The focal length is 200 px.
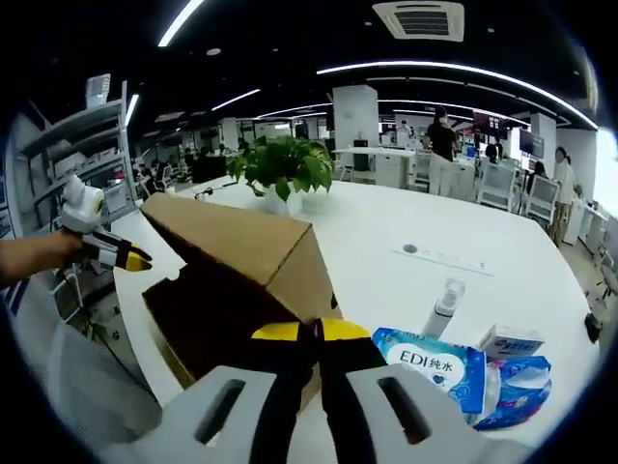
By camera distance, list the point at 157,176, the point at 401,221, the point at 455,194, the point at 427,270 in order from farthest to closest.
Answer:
the point at 157,176, the point at 455,194, the point at 401,221, the point at 427,270

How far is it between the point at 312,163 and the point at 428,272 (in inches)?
17.89

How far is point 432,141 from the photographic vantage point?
2.11m

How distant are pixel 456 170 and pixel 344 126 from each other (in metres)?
3.79

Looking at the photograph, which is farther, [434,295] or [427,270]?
[427,270]

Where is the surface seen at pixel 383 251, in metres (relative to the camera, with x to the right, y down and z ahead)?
(0.186, 0.059, 0.487)

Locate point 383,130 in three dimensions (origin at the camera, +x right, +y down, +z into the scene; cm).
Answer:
(229.5, -305.0, 551.1)

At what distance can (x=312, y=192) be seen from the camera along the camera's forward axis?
98.6cm

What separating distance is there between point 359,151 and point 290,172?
2963 mm

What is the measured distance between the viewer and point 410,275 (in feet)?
1.29

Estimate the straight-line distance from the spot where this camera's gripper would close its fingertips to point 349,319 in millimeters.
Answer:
218

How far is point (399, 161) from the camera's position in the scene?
2.73 m

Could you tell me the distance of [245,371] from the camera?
0.184 ft

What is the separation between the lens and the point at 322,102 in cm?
537.7

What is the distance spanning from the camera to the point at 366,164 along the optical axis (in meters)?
4.76

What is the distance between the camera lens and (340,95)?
15.807ft

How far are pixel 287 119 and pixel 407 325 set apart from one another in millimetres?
6469

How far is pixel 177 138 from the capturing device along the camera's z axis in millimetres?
4912

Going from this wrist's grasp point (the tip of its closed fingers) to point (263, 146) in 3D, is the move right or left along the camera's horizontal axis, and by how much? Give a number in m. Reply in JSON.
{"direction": "left", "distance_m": 0.155}

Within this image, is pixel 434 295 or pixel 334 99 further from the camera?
pixel 334 99

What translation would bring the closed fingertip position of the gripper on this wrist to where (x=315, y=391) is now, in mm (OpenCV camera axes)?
(-5, 148, 66)

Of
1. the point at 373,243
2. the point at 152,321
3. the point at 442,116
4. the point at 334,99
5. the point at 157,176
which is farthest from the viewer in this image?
the point at 334,99

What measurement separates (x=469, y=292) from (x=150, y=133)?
7205 millimetres

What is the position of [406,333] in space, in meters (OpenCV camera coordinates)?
(0.132, 0.145, 0.230)

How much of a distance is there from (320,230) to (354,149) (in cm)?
332.2

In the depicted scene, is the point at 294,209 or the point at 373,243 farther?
the point at 294,209

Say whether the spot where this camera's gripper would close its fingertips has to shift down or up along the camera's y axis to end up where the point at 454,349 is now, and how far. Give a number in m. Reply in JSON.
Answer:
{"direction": "down", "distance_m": 0.107}
